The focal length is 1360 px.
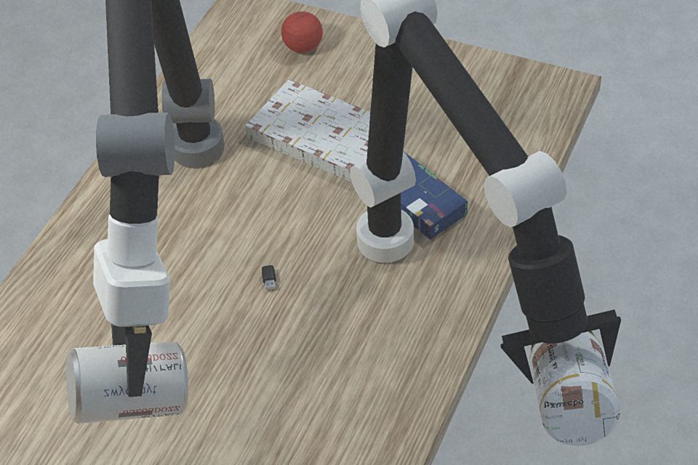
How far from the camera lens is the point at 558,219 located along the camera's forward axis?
299.6cm

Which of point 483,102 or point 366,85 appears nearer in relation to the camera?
point 483,102

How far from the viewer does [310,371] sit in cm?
162.8

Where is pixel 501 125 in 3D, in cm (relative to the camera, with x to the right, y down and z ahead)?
(15.2, -10.7, 135.6)

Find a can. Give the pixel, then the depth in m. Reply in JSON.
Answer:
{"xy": [108, 383], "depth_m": 1.312}

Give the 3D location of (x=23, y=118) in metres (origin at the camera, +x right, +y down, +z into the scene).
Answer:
(-0.787, -0.275, 3.291)

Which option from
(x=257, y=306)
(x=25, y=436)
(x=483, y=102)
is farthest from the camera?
(x=257, y=306)

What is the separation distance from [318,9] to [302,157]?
32.3 centimetres

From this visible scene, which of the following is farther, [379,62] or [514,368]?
[514,368]

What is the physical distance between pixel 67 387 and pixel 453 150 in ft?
2.330

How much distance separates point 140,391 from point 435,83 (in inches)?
16.68

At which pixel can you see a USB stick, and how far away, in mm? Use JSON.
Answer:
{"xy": [269, 277], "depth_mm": 1715}

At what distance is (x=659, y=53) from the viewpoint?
10.951ft

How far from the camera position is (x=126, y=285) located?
4.115 ft

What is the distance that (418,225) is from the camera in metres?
1.761

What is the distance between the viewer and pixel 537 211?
1338 millimetres

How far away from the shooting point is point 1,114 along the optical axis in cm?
330.5

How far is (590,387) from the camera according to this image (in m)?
1.377

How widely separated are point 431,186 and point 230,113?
0.331m
